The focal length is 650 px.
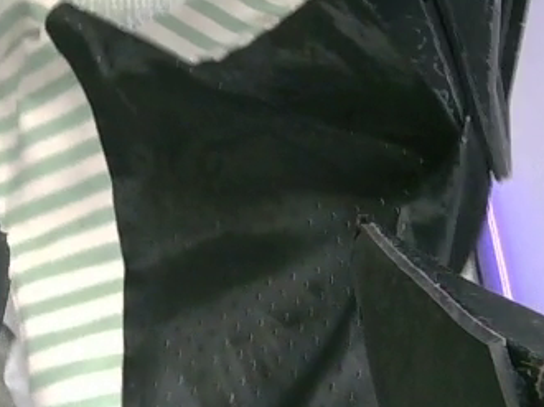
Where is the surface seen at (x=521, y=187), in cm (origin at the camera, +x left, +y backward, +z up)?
(-26.7, -72.9, 1.9)

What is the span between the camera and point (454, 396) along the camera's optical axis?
94 millimetres

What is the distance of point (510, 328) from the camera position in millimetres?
91

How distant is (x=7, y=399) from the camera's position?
44.5 centimetres

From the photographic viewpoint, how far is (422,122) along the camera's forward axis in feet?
0.86

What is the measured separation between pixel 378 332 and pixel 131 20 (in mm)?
456

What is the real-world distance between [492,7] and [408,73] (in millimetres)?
54

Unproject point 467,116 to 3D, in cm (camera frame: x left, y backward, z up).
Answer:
(-7.0, -24.0, 3.2)

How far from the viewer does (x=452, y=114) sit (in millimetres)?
239

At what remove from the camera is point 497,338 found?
0.09m

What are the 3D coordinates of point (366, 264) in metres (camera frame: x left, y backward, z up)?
(-0.020, -0.142, -0.013)

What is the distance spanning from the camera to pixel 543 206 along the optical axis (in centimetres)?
70.7

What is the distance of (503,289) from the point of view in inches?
27.74

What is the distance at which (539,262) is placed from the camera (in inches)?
27.81
